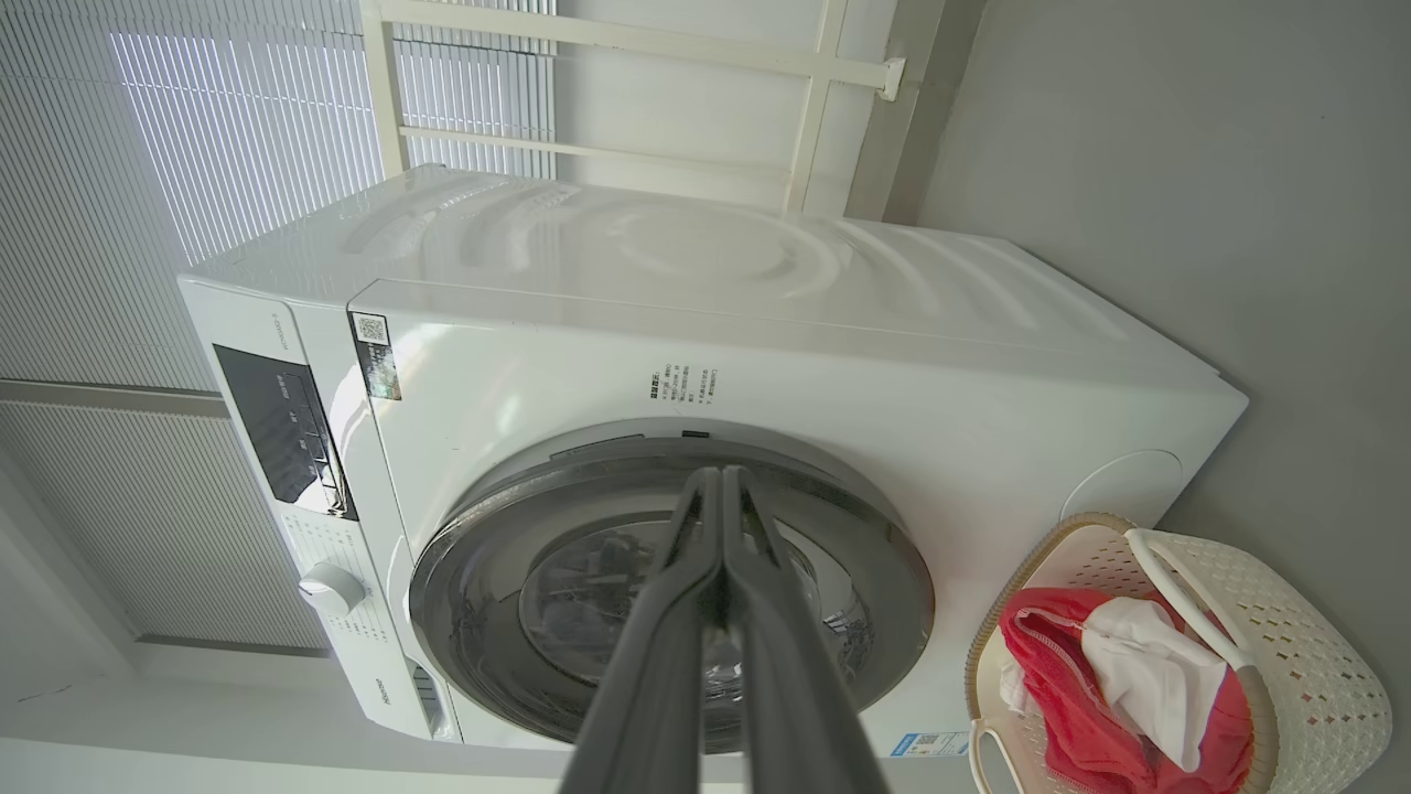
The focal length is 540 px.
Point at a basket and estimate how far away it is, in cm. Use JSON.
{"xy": [1187, 560], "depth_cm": 37.3}
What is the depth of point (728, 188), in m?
1.28
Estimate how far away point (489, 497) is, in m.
0.41
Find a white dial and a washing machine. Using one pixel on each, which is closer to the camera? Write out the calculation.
White dial: pixel (331, 588), depth: about 49.2 cm
Washing machine: pixel (507, 345), depth: about 37.1 cm
Depths: 37.1 < 49.2
Closer: washing machine
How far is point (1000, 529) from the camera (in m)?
0.48
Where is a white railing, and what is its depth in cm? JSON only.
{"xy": [816, 64], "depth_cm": 105.8}
